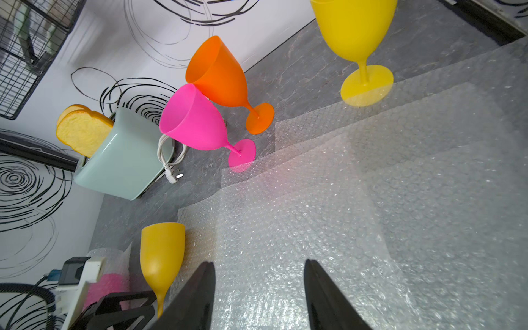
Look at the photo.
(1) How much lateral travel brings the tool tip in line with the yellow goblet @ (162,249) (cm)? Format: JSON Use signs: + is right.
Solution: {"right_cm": -17.9}
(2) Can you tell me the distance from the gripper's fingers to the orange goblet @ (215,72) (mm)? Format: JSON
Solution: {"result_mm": 258}
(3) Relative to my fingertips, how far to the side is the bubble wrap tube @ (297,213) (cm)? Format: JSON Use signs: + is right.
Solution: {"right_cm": 5.8}
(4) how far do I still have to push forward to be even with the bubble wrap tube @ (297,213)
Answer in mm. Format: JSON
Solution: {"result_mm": 162}
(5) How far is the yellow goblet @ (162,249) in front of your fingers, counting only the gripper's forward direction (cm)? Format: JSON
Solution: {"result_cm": 17.3}
